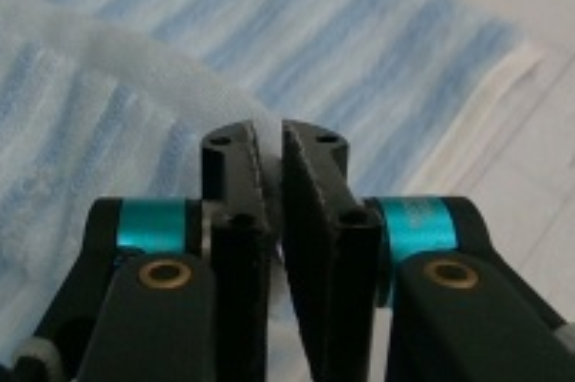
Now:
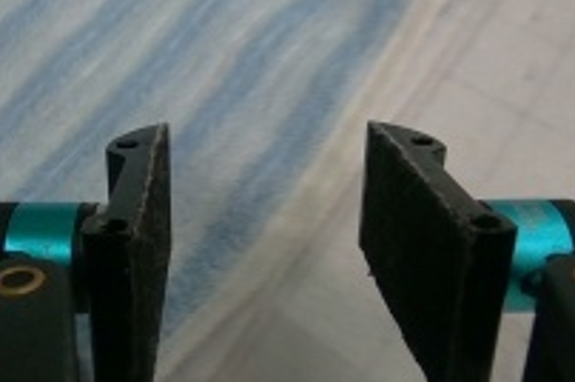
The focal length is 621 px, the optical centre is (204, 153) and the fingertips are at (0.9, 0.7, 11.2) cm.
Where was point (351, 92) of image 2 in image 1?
[417, 165]
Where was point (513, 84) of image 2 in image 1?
[559, 169]
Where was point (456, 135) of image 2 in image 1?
[504, 210]
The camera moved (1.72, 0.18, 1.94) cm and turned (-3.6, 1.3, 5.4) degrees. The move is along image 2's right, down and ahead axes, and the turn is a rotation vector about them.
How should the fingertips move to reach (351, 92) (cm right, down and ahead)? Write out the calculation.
In image 1: (417, 165)
Lens distortion: small
With the camera's turn undone = (417, 165) rotated by (3.6, -1.3, -5.4) degrees = (400, 107)
Shift in x = 400 − 351 = 49 px
Pixels from centre = 400 − 204 = 196 px
Depth = (focal length × move right − pixels from centre × move ahead) ÷ shift = (621 × 1.72 − 196 × 1.94) ÷ 49 = (1068.12 − 380.24) ÷ 49 = 687.88 ÷ 49 = 14.0 cm
Right of the camera = (x − centre x) × depth ÷ focal length = (351 − 204) × 14.0 ÷ 621 = 3.3 cm
Down from the camera = (y − centre y) × depth ÷ focal length = (92 − 153) × 14.0 ÷ 621 = -1.4 cm
Offset = (right, down, depth) − fingertips = (3.3, -1.4, 14.0) − (0.9, 0.7, 11.2) = (2.4, -2.1, 2.8) cm
If I closed now, would that point be between the fingertips? no
